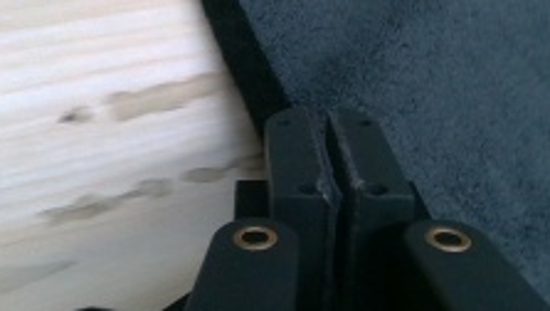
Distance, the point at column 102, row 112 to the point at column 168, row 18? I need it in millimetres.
Roughly 34 mm in a straight line.
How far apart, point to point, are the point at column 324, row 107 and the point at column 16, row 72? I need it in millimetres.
Roughly 78 mm in a straight line.
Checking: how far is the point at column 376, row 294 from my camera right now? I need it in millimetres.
The camera is 84 mm from the point at column 376, row 294.
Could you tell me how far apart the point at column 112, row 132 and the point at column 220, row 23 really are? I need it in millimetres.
About 41 mm.
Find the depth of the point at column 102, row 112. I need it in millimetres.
That's 133 mm.
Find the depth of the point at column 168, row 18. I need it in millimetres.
147 mm, roughly.
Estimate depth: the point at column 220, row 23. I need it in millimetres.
Roughly 144 mm.
